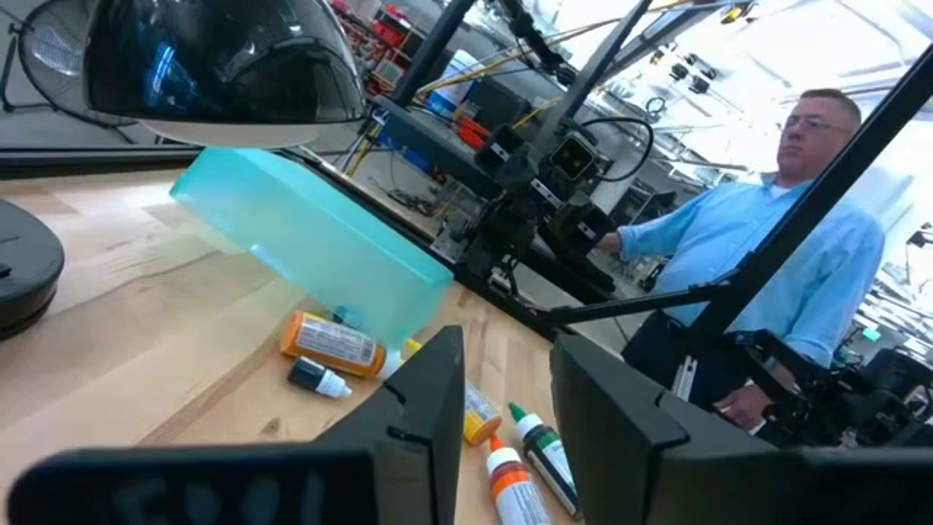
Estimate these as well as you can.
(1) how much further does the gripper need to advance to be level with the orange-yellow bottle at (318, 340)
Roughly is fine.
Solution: Still 7 inches.
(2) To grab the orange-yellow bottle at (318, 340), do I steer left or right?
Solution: Should be left.
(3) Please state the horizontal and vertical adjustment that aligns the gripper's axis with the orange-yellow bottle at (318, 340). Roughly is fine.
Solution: The gripper should go 5 inches to the left and 4 inches down.
